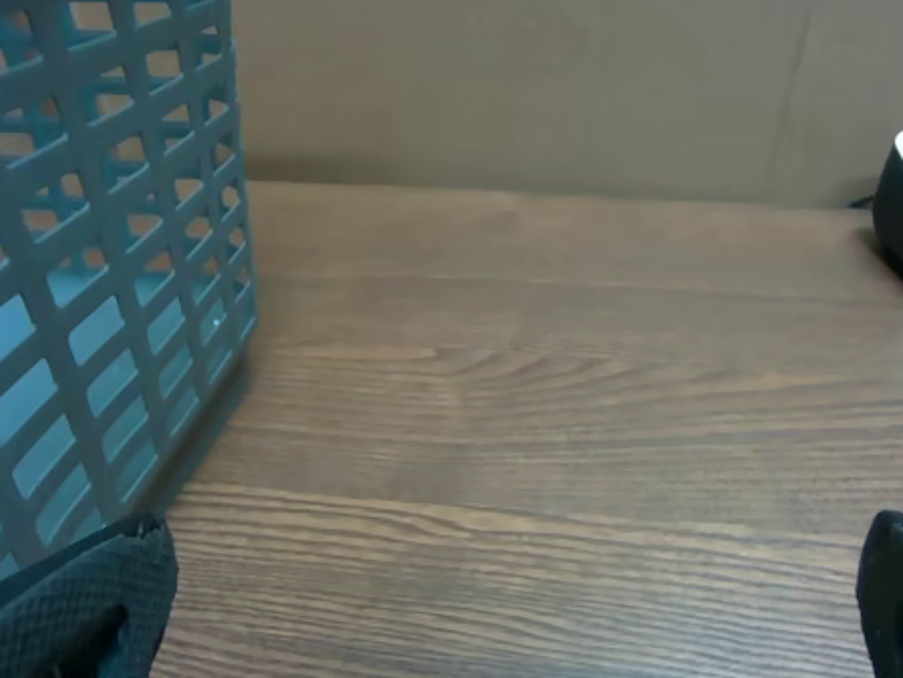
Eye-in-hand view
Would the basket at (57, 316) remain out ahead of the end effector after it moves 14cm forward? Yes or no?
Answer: No
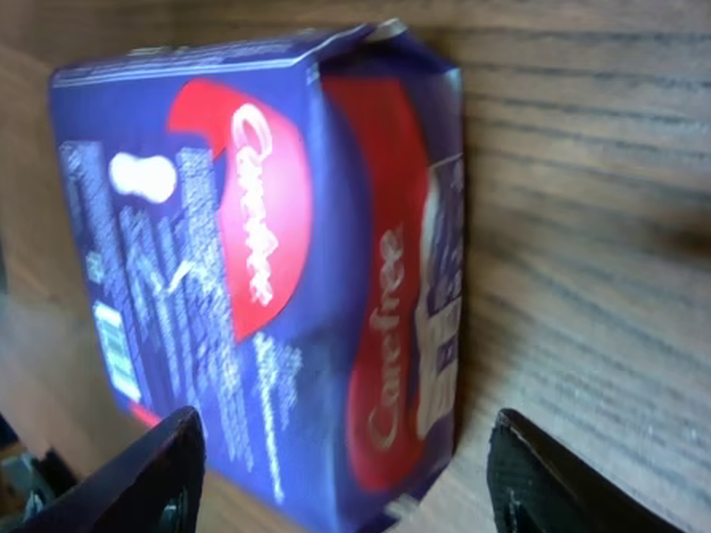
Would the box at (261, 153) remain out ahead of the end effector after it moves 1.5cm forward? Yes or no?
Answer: Yes
